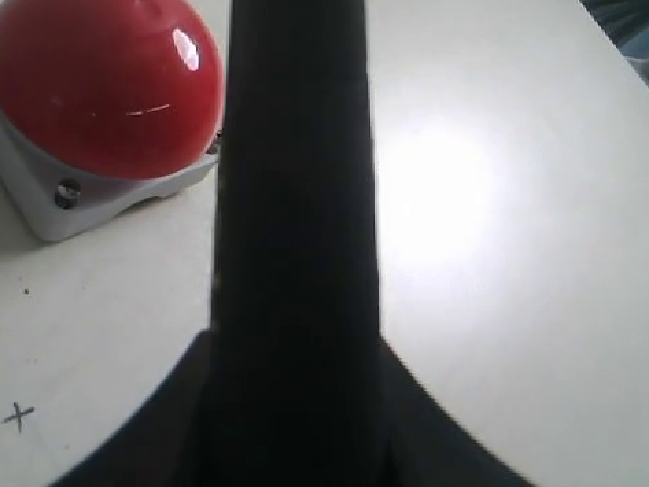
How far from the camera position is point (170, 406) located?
0.084m

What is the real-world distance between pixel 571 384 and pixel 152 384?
26.9cm

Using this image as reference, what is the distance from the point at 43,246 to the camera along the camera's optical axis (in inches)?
9.84

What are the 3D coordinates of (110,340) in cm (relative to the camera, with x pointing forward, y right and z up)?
(25.2, -8.0, -3.6)

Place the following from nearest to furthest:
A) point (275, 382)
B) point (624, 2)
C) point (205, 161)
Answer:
point (275, 382)
point (205, 161)
point (624, 2)

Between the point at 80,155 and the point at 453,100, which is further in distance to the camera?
the point at 453,100

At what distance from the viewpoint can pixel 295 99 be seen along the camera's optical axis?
81mm

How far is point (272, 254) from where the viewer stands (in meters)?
0.077

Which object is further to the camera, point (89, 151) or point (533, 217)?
point (533, 217)

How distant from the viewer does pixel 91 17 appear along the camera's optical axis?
220mm

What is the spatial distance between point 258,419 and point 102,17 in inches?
7.30

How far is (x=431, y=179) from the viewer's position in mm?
424

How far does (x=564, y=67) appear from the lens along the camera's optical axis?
63.2 centimetres

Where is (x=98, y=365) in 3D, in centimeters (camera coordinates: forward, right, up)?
(24.5, -8.2, -4.4)

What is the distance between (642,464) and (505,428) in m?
0.120

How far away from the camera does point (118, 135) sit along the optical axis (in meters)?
0.227

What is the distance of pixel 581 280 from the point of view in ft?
1.577

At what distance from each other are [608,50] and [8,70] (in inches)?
26.24

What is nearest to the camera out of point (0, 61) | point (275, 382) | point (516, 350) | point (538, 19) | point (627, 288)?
point (275, 382)

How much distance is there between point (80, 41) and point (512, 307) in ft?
0.976

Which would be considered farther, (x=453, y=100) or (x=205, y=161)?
(x=453, y=100)

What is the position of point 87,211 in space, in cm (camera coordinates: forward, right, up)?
(24.2, -8.6, 1.1)

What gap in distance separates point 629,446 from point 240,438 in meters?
0.412
